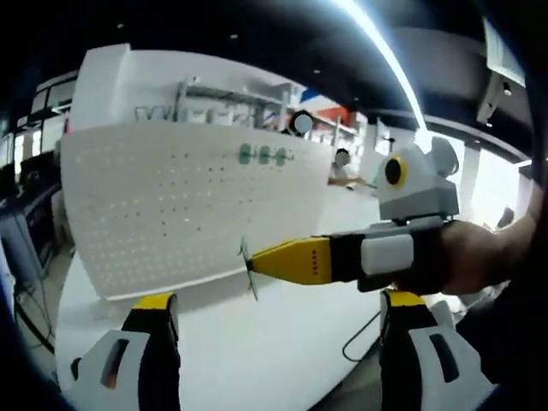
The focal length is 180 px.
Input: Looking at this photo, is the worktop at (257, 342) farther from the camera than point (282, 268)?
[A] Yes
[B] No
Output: A
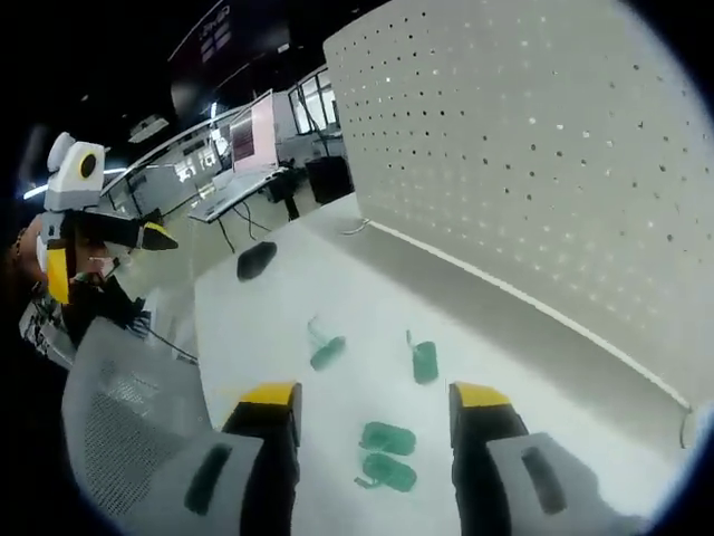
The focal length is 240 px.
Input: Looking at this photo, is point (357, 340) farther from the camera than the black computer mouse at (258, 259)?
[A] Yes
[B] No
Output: B
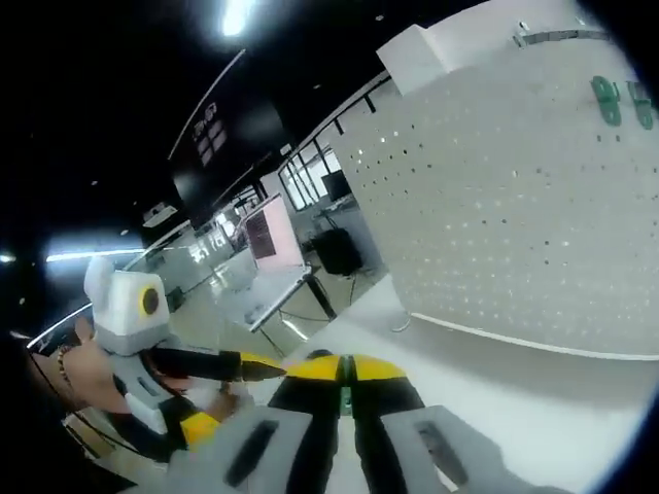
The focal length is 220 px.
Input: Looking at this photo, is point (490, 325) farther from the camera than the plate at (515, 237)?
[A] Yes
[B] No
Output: A
